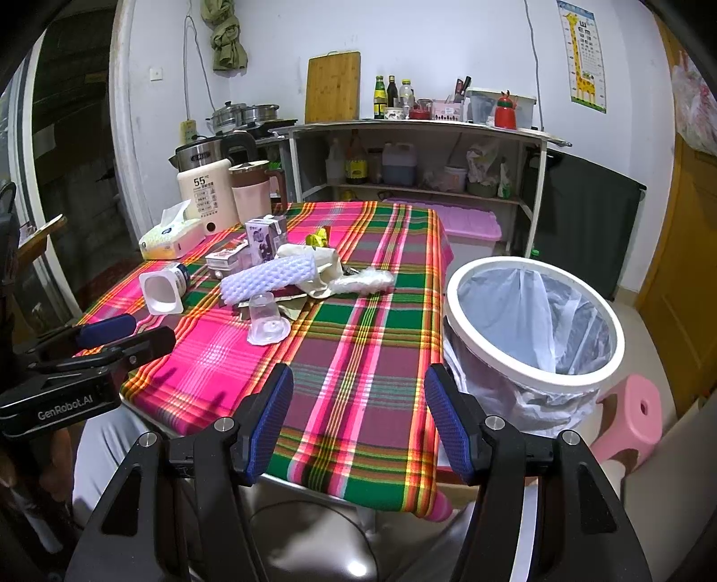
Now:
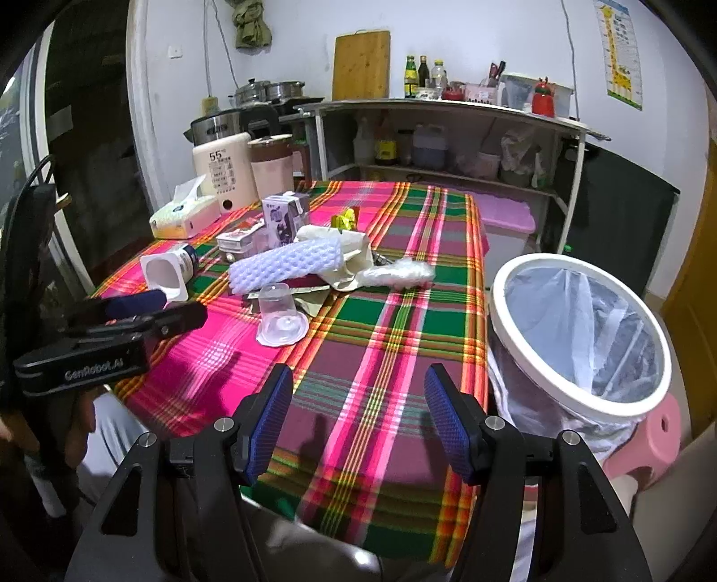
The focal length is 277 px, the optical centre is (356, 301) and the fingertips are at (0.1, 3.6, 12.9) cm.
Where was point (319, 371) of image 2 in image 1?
[301, 362]
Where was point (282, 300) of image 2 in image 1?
[269, 306]
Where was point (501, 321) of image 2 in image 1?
[454, 316]
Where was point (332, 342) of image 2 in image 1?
[310, 339]
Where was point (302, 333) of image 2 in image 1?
[285, 334]
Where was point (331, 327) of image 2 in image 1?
[310, 327]
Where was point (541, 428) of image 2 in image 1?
[500, 406]
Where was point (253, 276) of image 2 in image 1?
[242, 288]
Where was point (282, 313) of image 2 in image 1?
[268, 318]
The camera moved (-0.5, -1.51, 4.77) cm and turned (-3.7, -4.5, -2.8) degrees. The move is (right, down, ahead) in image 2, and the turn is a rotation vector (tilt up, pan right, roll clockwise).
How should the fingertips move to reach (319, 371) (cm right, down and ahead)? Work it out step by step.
In image 1: (301, 362)
Lens distortion: small
With the camera's turn undone = (301, 362) rotated by (3.7, 4.5, 2.8) degrees = (321, 341)
Parallax in y = 341 - 371 = -30 px
Pixels from centre = 341 - 301 = 40 px
Depth = (focal length · move down - pixels from centre · move ahead) / parallax = (277 · (-1.51) - 40 · 4.77) / (-30) = (-418.27 - 190.8) / (-30) = -609.07 / (-30) = 20.3 cm
Right of the camera ≈ -2.8 cm
Down from the camera ≈ 5.3 cm
Offset = (right, down, depth) - fingertips = (-2.8, 5.3, 20.3) - (0.1, 3.6, 12.9) = (-2.9, 1.7, 7.4) cm
Between the fingers? no
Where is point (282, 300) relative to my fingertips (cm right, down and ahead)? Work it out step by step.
In image 1: (269, 306)
Lens distortion: small
With the camera's turn undone = (269, 306) rotated by (3.7, 4.5, 2.8) degrees = (293, 285)
Parallax in y = 285 - 300 = -15 px
Pixels from centre = 285 - 301 = -16 px
Depth = (focal length · move down - pixels from centre · move ahead) / parallax = (277 · (-1.51) - (-16) · 4.77) / (-15) = (-418.27 - (-76.32)) / (-15) = -341.95 / (-15) = 22.8 cm
Right of the camera = (x - centre x) · depth / focal length = (282 - 356) · 22.8 / 277 = -6.1 cm
Down from the camera = (y - centre y) · depth / focal length = (300 - 301) · 22.8 / 277 = -0.1 cm
Offset = (right, down, depth) - fingertips = (-6.1, -0.1, 22.8) - (0.1, 3.6, 12.9) = (-6.2, -3.7, 9.9) cm
Between the fingers? no
